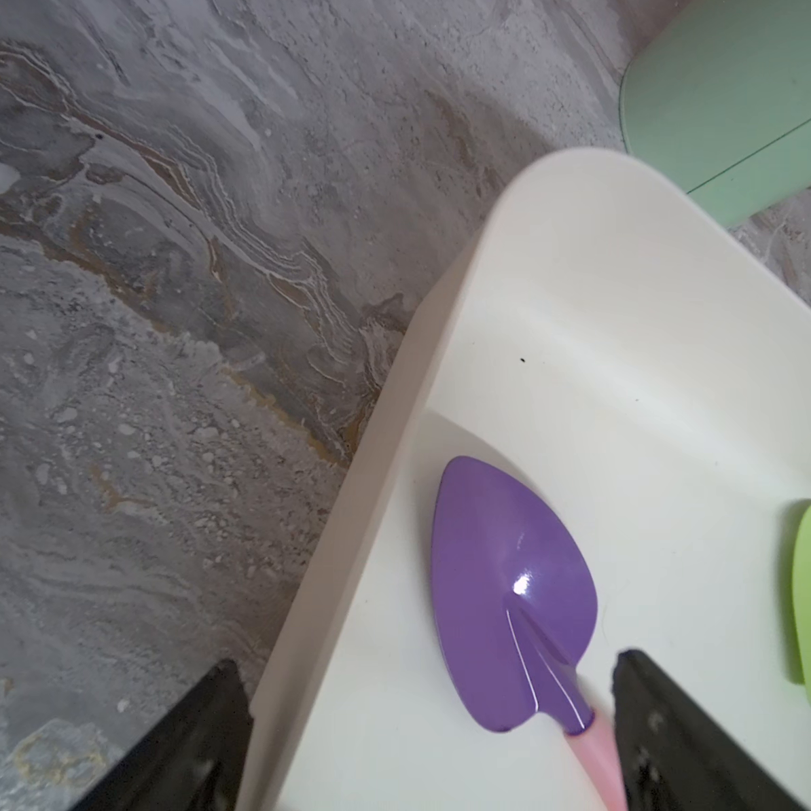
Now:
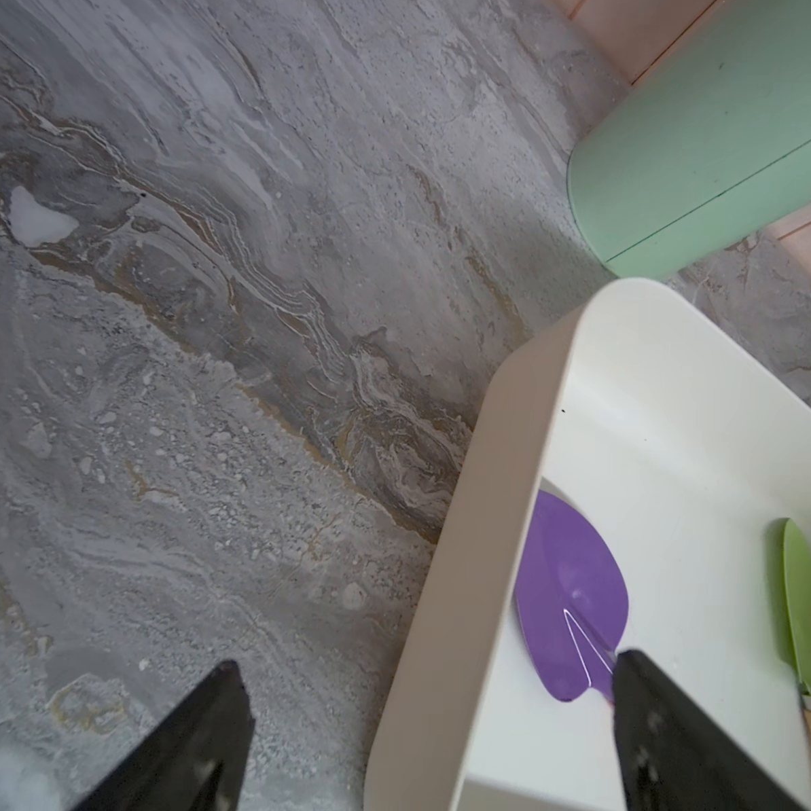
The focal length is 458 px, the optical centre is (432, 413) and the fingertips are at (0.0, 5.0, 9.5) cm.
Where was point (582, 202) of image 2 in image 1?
[637, 133]
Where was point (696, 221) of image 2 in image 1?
[785, 149]
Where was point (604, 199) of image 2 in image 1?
[664, 126]
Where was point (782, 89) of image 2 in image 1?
out of view
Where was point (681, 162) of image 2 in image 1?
[775, 68]
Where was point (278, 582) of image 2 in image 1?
[280, 603]
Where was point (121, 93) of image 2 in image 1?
[65, 5]
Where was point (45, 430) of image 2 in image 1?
out of view
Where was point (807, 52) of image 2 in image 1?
out of view
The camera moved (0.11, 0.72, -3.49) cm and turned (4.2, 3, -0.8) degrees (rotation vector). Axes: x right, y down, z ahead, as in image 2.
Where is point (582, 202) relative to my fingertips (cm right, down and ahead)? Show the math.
In image 1: (637, 133)
Lens distortion: small
Corrected for the turn = (637, 133) rotated by (-4.2, -3, 0.8) degrees = (605, 185)
Shift in x = 605 − 582 = 23 px
Pixels from centre = 605 − 432 = 173 px
Depth = (focal length × move right − pixels from centre × move ahead) / shift = (458 × 0.11 − 173 × (-3.49)) / 23 = (50.38 − (-603.77)) / 23 = 654.15 / 23 = 28.4 cm
Right of the camera ≈ 9.4 cm
Down from the camera ≈ -12.3 cm
From the fingertips = (right, down, depth) − fingertips = (9.4, -12.3, 28.4) − (0.0, 5.0, 9.5) = (9.4, -17.3, 18.9) cm
Between the fingers? no
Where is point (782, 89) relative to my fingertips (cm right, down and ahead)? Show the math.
In image 1: out of view, so can't triangulate
Depth ≈ 18.6 cm
Right of the camera ≈ 14.3 cm
Down from the camera ≈ -12.4 cm
From the fingertips = (right, down, depth) − fingertips = (14.3, -12.4, 18.6) − (0.0, 5.0, 9.5) = (14.3, -17.4, 9.1) cm
Between the fingers? no
